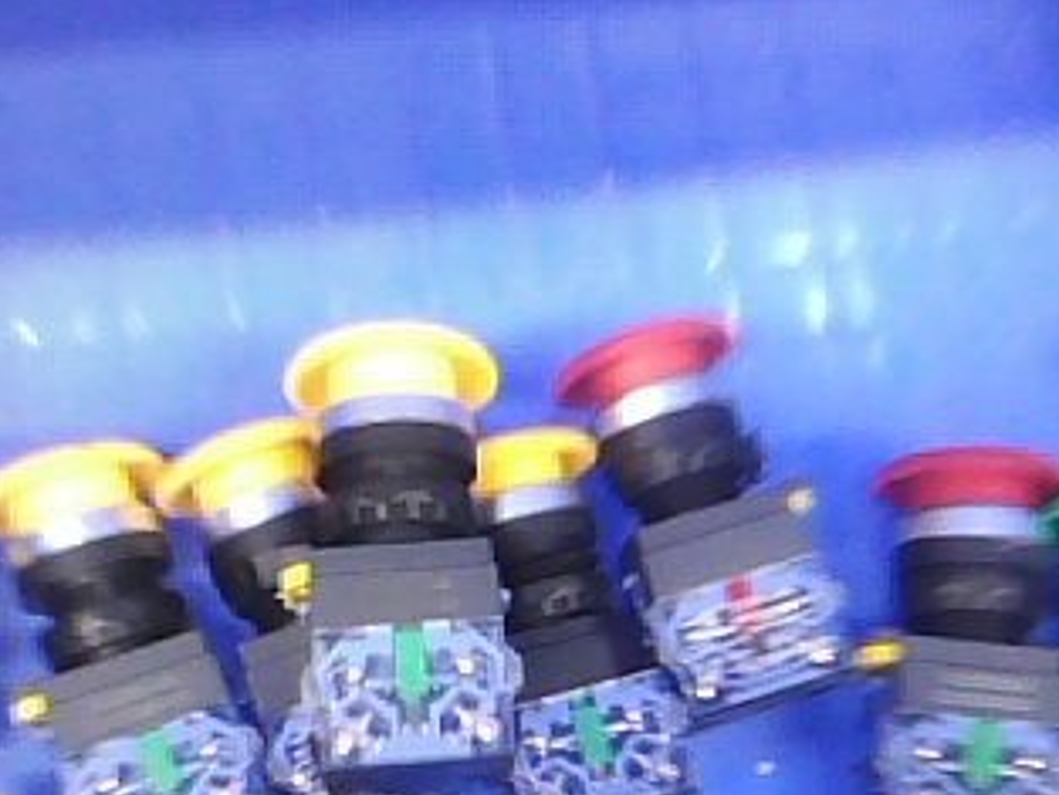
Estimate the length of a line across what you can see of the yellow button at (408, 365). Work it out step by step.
Actual size ~ 3.6 cm
Endpoints: (288, 368), (495, 363)
Apparent size = sqrt((495 - 288)**2 + (368 - 363)**2) = 207 px
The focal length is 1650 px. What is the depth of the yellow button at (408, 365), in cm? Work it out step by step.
Distance = focal length * actual size / apparent size = 1650 * 3.6 / 207 = 28.7 cm
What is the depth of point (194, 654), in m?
0.298
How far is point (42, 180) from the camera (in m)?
0.352
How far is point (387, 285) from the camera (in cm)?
35.2
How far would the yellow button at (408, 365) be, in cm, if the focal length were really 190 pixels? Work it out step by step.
Distance = focal length * actual size / apparent size = 190 * 3.6 / 207 = 3.3 cm
